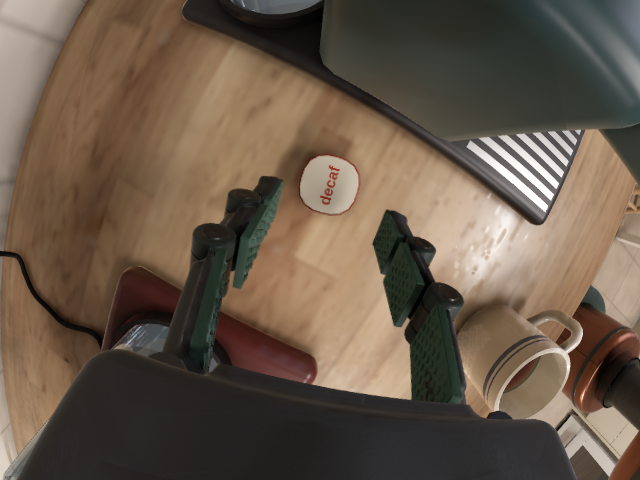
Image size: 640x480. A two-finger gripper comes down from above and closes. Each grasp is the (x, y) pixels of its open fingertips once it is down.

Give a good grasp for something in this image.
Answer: [[297, 214], [358, 152]]

